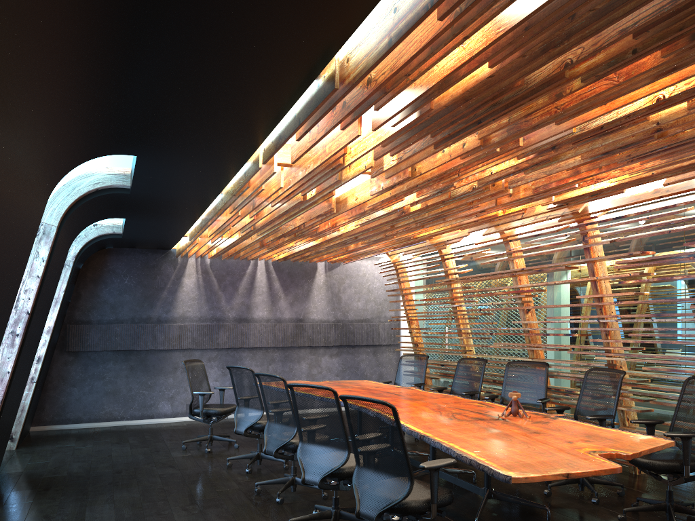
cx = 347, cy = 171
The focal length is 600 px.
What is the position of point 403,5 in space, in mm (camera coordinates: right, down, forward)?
(266, -785, 2824)

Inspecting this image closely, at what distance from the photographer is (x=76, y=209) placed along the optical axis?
6.16 m

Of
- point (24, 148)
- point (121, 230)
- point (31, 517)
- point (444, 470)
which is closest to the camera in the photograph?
point (24, 148)

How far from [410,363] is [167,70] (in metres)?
7.09

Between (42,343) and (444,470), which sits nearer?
(444,470)

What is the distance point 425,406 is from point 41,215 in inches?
163

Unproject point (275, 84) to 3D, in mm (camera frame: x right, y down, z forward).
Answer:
(-447, -537, 3680)

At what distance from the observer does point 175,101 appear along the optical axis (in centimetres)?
391

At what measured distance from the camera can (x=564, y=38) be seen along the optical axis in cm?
283

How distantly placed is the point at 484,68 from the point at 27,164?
2.75 metres

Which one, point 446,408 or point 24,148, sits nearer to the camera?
point 24,148

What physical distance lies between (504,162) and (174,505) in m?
4.26

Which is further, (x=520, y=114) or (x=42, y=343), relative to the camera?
(x=42, y=343)

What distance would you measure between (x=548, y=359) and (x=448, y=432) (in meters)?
3.11

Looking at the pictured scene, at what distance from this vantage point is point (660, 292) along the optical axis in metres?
7.02

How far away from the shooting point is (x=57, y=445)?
8.39 metres

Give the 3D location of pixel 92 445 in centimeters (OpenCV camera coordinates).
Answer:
(-357, 384, 834)

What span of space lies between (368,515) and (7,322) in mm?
2900

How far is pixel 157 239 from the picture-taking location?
9.49 metres

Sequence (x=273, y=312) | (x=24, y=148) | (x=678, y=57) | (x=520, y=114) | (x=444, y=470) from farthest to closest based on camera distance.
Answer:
1. (x=273, y=312)
2. (x=444, y=470)
3. (x=520, y=114)
4. (x=24, y=148)
5. (x=678, y=57)

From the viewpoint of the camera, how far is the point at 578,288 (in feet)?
27.0

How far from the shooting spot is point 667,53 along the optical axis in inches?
116

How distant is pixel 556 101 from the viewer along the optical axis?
3.59 m
